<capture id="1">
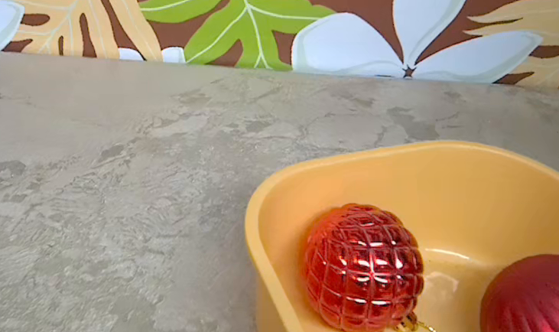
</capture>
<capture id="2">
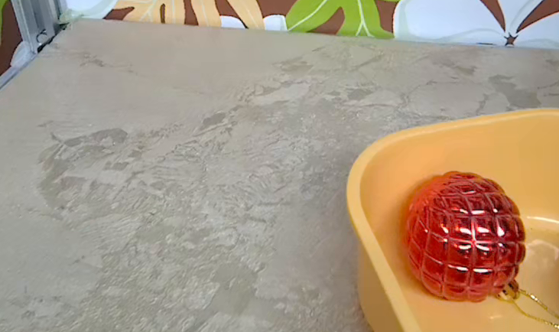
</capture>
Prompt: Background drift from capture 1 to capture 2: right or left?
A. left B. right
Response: B

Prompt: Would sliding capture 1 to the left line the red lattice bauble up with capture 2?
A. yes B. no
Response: B

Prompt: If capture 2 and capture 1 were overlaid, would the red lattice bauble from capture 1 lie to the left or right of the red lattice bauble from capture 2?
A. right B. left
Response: B

